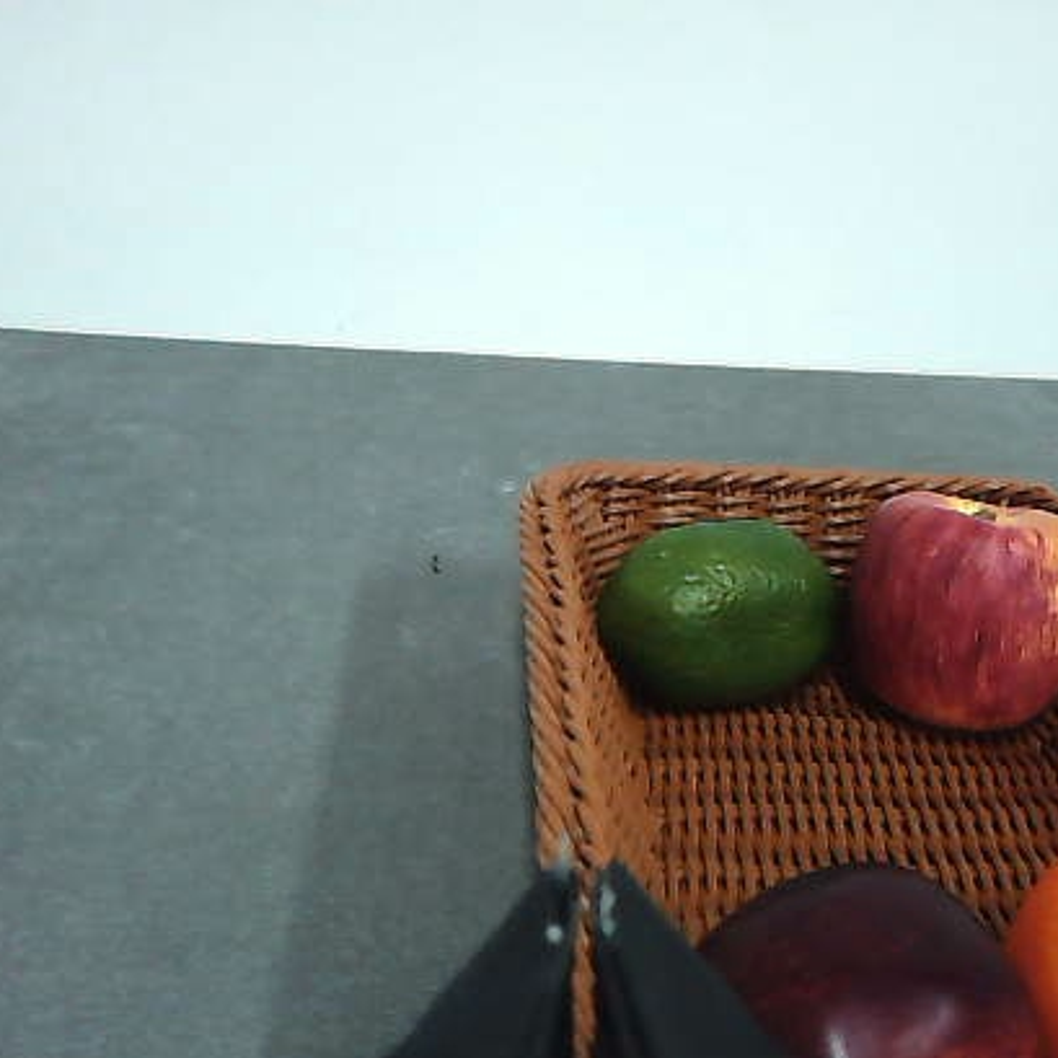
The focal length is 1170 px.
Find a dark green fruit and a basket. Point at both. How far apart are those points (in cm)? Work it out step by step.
Dark green fruit: at (717, 609), depth ≈ 34.5 cm
Basket: at (823, 774), depth ≈ 35.1 cm
Difference in the image plane ≈ 5.9 cm
Depth difference = 35.1 − 34.5 = 0.6 cm
Straight-line distance = √(difference in the image plane² + depth difference²) = √(5.9² + 0.6²) = 5.9 cm
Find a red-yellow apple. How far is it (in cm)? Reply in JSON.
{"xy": [971, 609], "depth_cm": 33.7}
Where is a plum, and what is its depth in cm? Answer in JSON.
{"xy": [883, 1023], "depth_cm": 19.7}
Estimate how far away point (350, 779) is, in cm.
35.0
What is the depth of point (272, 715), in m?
0.38
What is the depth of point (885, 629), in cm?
35.4
